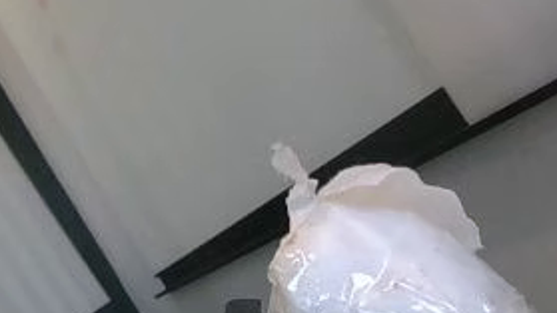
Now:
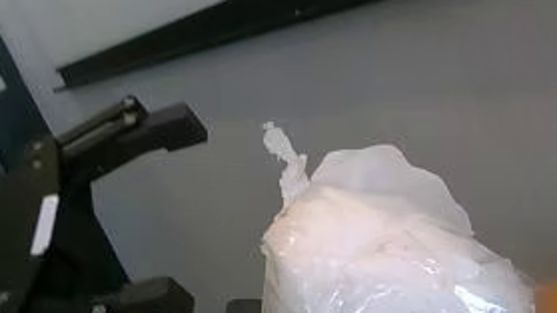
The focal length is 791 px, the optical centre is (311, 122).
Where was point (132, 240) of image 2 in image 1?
out of view
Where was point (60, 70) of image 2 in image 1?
[160, 276]
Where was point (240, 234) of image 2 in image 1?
out of view
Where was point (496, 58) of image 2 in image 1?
out of view
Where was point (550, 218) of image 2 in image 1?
out of view
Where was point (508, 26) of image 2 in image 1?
out of view
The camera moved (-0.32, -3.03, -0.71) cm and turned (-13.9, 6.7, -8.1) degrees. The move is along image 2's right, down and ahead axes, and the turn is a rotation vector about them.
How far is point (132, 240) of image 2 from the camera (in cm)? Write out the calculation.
Same point in image 1: out of view, so can't triangulate
Estimated depth ≈ 226.9 cm
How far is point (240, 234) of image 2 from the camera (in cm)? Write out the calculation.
Same point in image 1: out of view, so can't triangulate
Estimated depth ≈ 149.2 cm
